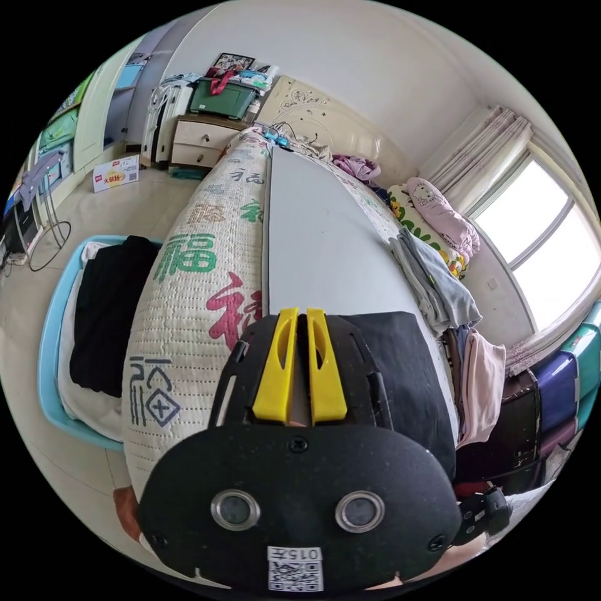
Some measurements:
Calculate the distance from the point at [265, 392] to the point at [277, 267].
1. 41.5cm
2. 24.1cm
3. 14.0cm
2.
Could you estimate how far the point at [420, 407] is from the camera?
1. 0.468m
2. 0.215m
2.
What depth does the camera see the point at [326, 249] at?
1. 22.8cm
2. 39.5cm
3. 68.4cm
2.
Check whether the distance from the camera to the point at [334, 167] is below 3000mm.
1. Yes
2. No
1.
